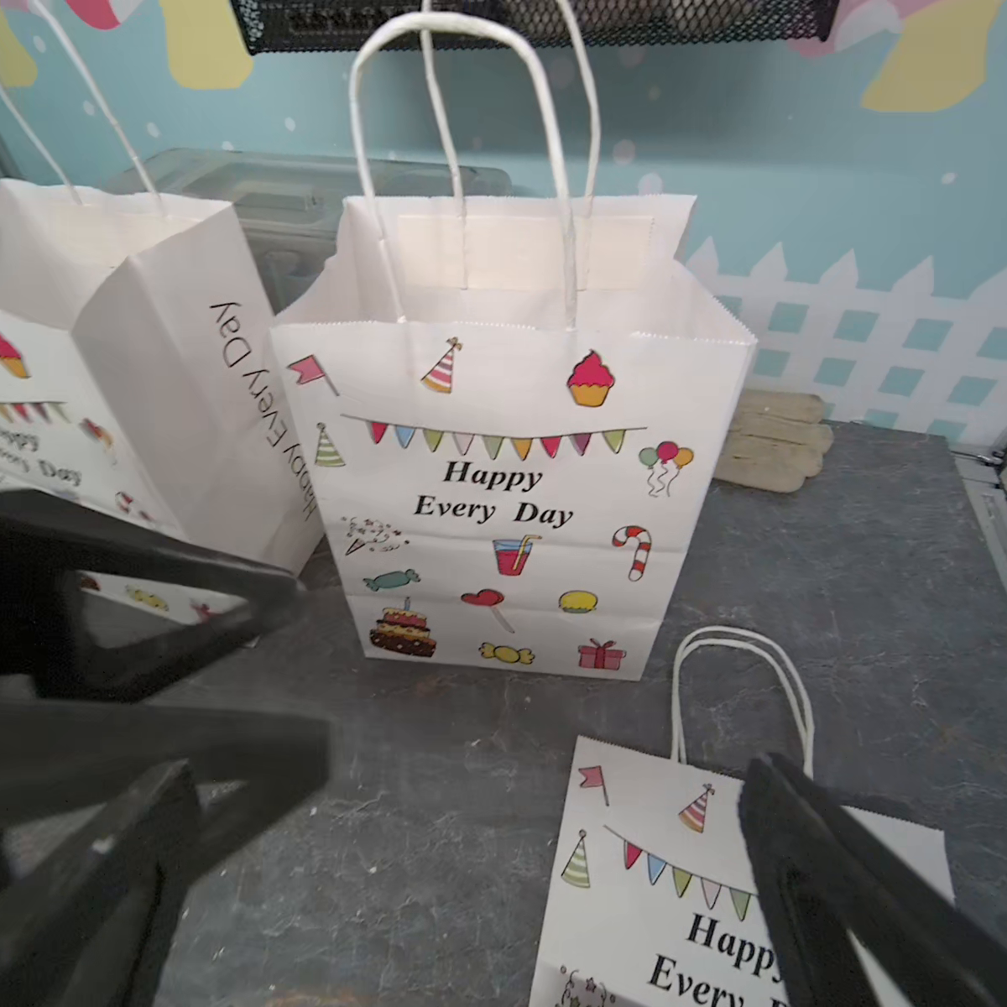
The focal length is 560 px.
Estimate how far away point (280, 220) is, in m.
0.48
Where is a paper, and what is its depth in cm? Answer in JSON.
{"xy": [654, 935], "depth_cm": 31.0}
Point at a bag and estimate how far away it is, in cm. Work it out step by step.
Position in the image: (530, 362)
Endpoints: (300, 298), (726, 429)
Apparent size = √((726 − 300)² + (429 − 298)²) = 446 px
Real size ≈ 20.9 cm
Distance = focal length × real size / apparent size = 560 × 20.9 / 446 = 26.2 cm
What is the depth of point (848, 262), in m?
0.52
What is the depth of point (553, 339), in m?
0.24
